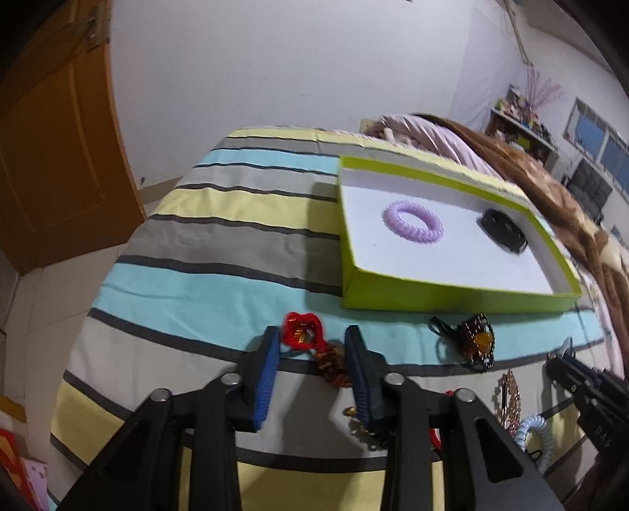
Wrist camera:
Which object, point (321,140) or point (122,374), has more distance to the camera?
point (321,140)
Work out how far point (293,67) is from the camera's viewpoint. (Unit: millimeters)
839
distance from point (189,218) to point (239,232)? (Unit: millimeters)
50
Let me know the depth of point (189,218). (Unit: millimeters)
181
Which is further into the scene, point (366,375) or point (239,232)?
point (239,232)
